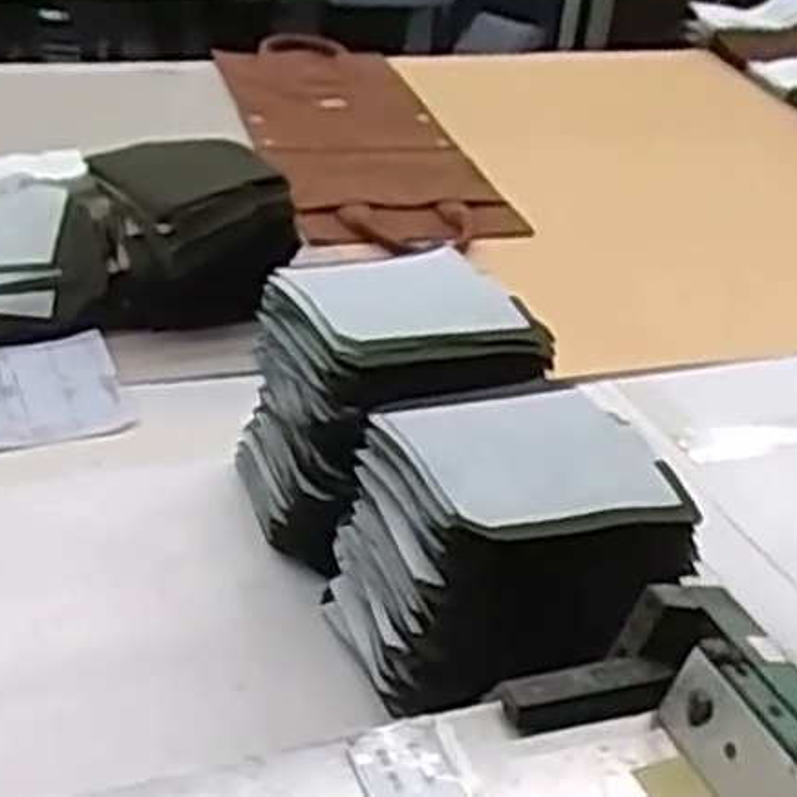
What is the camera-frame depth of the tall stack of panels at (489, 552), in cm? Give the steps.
Edge pixels: (333, 552), (694, 552)
Physical span across the line of sight: about 20.3 cm
Span in pixels = 694 - 333 = 361 px
Focal length: about 1240 px
Depth = focal length * physical span / span in pixels = 1240 * 20.3 / 361 = 69.7 cm
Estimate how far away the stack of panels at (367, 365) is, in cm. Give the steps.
Edge pixels: (265, 537), (518, 298)
Physical span across the line of sight: about 22.8 cm
Span in pixels = sqrt((518 - 265)^2 + (537 - 298)^2) = 348 px
Depth = focal length * physical span / span in pixels = 1240 * 22.8 / 348 = 81.2 cm
